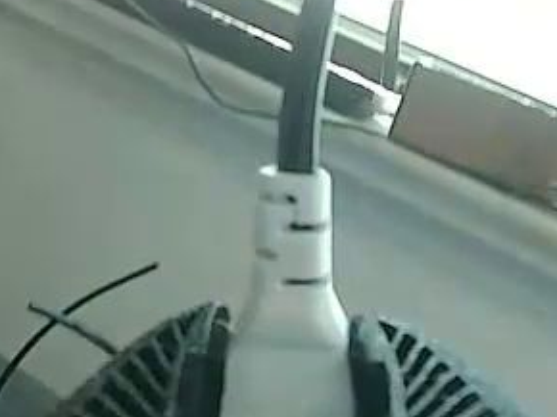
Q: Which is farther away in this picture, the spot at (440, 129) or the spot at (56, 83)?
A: The spot at (56, 83) lies farther out.
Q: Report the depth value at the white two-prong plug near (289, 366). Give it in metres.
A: The camera is 0.123 m from the white two-prong plug near (289, 366).
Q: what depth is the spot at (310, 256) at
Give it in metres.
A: It's 0.125 m away.
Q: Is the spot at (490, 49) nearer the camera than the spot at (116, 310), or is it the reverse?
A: The spot at (116, 310) sits closer.
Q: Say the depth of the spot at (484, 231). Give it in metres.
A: 0.547 m or so.
